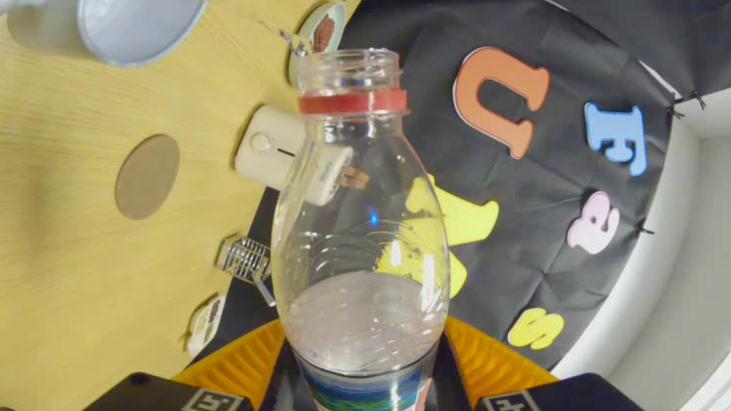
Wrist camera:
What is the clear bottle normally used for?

It is normally used for holding a drink or another liquid.

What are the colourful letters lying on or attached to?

A black sheet

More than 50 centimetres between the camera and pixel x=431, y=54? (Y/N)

Y.

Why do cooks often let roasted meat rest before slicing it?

Resting helps the meat keep more of its juices when it is cut.

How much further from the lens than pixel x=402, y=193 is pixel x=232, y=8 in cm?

22.9 centimetres.

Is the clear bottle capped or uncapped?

Uncapped

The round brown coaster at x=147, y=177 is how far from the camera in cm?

34.4 centimetres.

